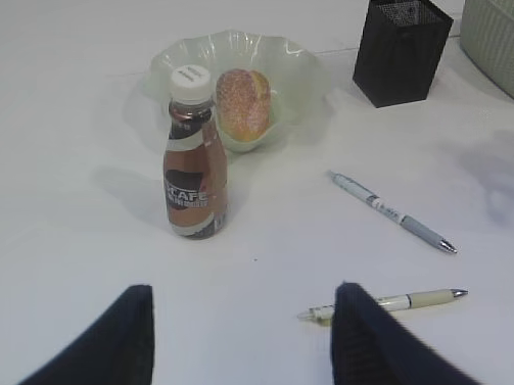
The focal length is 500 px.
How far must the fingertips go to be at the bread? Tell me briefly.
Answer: It's 44.6 cm.
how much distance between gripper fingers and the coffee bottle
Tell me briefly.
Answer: Around 29.8 cm, I'd say.
